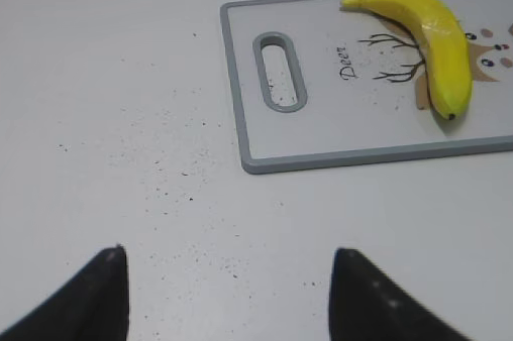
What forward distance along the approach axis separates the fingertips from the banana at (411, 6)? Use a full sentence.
Depth-wise, along the approach, the banana at (411, 6) lies in front of the fingers by 39 centimetres.
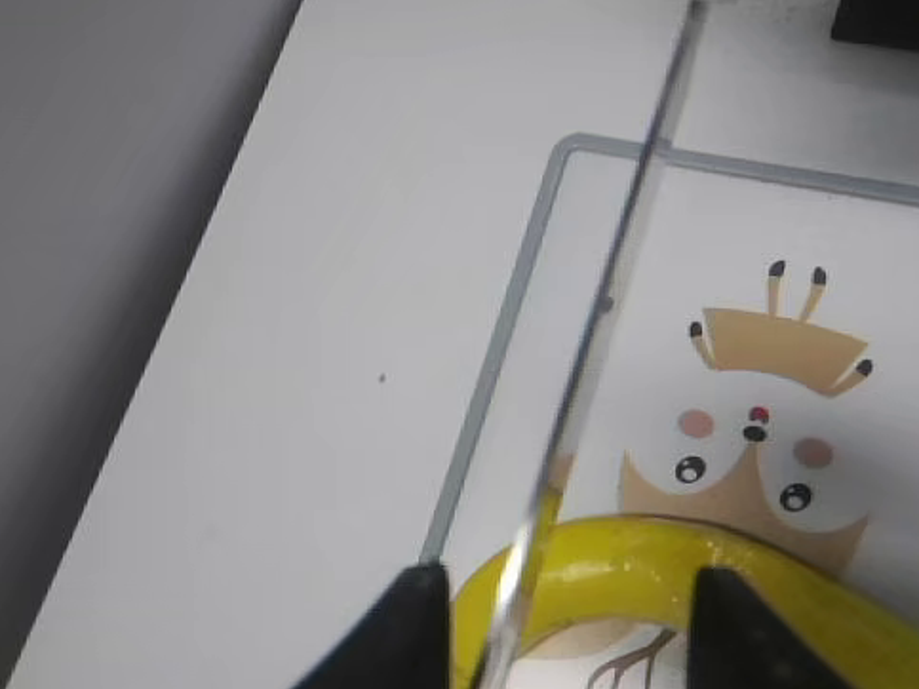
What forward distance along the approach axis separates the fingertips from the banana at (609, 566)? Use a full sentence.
Depth-wise, along the approach, the banana at (609, 566) lies in front of the fingers by 16 centimetres.
